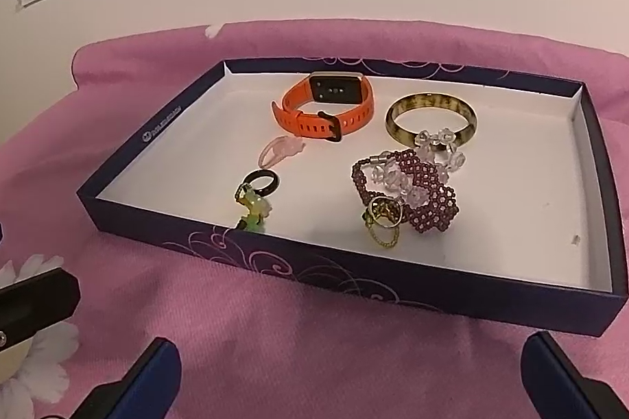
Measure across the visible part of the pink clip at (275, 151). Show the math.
Actual size ~ 3.1 cm
Endpoints: (258, 160), (300, 138)
Size in the image = sqrt((300 - 258)**2 + (160 - 138)**2) = 47 px
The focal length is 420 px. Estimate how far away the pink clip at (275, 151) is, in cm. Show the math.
Distance = focal length * actual size / size in the image = 420 * 3.1 / 47 = 27.7 cm
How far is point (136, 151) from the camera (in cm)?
26.4
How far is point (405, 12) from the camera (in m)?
0.342
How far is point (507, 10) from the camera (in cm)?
30.7
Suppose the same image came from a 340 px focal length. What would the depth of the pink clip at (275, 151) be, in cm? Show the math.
Distance = focal length * actual size / size in the image = 340 * 3.1 / 47 = 22.4 cm
